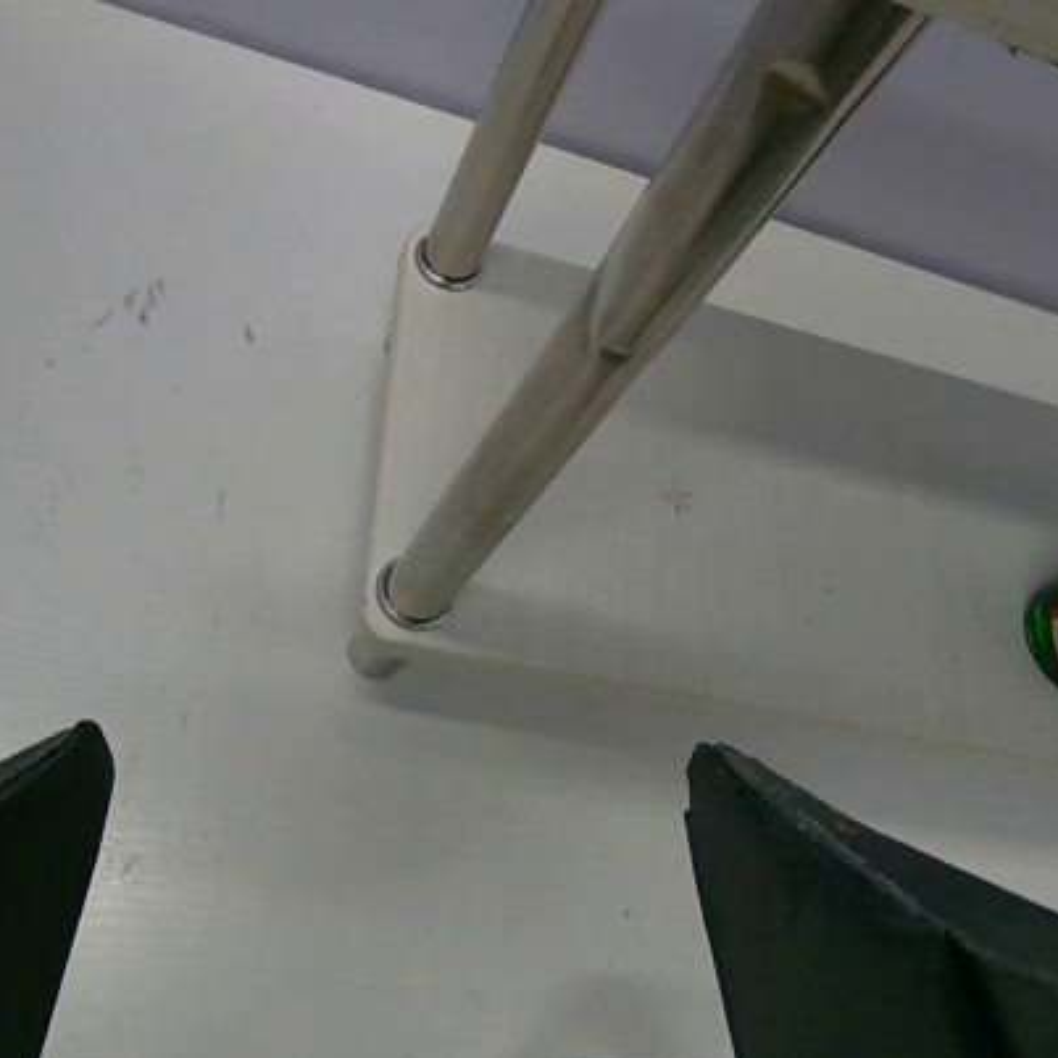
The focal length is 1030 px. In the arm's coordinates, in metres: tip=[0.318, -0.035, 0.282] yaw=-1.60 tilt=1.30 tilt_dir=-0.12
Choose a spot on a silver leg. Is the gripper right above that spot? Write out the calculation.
Silver leg: pixel (804, 64)
Spot straight below the gripper: (208, 948)
Offset right in the picture ≈ 0.054 m
Offset up in the picture ≈ 0.110 m
Picture right, in the arm's axes = (cos(yaw), sin(yaw)) = (cos(-1.60), sin(-1.60)) = (-0.029, -1.000)
Picture up, in the arm's axes = (-sin(yaw), cos(yaw)) = (1.000, -0.029)
Move = offset right · picture right + offset up · picture up = 0.054 · (-0.029, -1.000) + 0.110 · (1.000, -0.029) = (0.108, -0.057) m
Goal = tip + move = (0.318, -0.035) + (0.108, -0.057) = (0.426, -0.092) m
Length of the move = √(0.108² + (-0.057)²) = 0.122 m
Lined up (within 0.02 m)? 0.122 ≥ 0.02, so no
